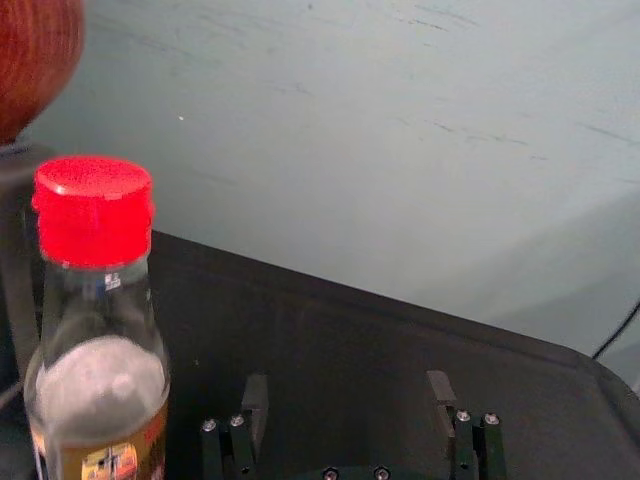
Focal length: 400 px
Is the spot at (377,46) farther from the camera than the spot at (131,434), or is it the other way around?
The spot at (377,46)
What depth would a depth sensor at the camera report for the spot at (108,364)? In inches, please.
5.0 inches
How far does the spot at (593,203) lie from the point of view of this shot? In inches, please.
24.2 inches
Quick one: depth of the spot at (539,154)? In inches, please.
23.4 inches
Estimate how far from the lens the spot at (371,121) is. In inches, please.
24.2 inches
need distance the spot at (377,46) to the spot at (131,434)
In inches, please.
22.6 inches
Estimate the distance from the camera to the spot at (382,34). In inches, please.
22.0 inches
